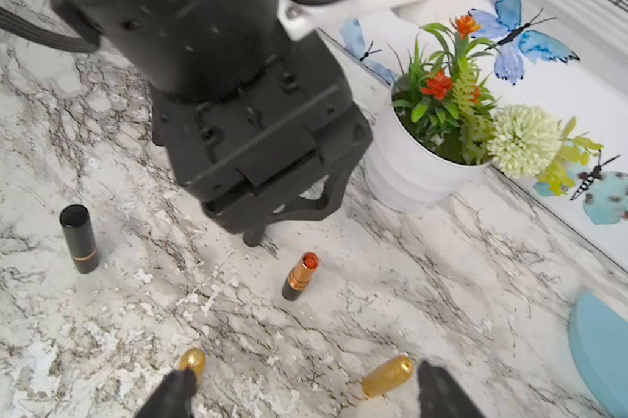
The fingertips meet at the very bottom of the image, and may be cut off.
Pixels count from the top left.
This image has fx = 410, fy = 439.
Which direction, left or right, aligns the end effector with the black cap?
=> left
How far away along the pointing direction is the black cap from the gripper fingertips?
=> about 187 mm
